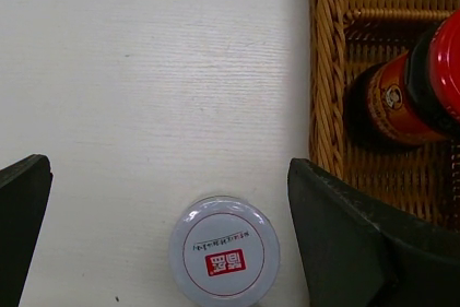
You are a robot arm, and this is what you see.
<question>Which is the closer one to the gripper tips, the wicker tray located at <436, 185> or the cap located at <223, 246>?</question>
<answer>cap</answer>
